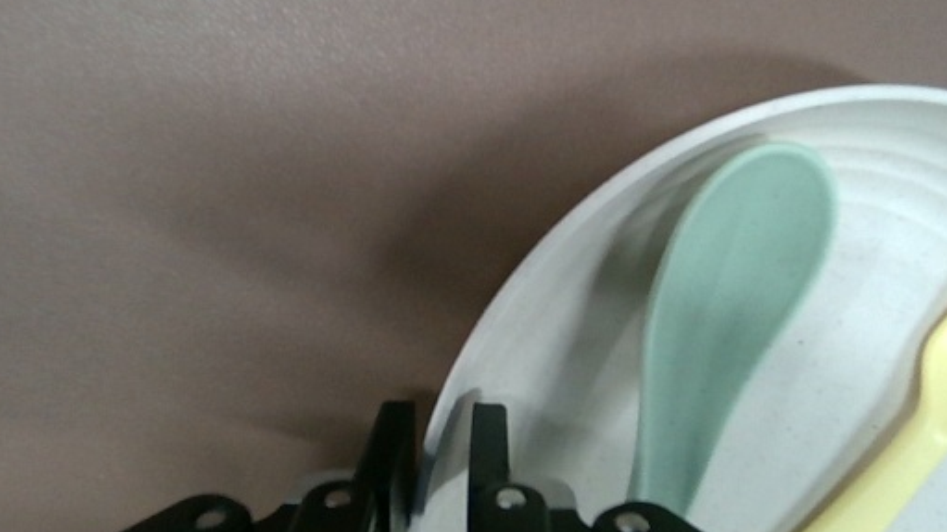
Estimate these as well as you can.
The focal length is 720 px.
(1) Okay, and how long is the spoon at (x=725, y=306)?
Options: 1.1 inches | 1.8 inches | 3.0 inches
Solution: 3.0 inches
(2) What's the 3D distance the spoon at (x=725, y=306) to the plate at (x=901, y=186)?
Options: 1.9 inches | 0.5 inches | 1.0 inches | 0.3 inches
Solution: 1.9 inches
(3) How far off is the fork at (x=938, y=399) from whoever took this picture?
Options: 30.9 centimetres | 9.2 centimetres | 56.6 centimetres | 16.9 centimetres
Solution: 16.9 centimetres
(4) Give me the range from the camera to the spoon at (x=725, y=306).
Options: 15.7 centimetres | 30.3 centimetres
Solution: 15.7 centimetres
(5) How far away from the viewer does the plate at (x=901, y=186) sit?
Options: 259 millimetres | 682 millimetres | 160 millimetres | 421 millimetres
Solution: 160 millimetres
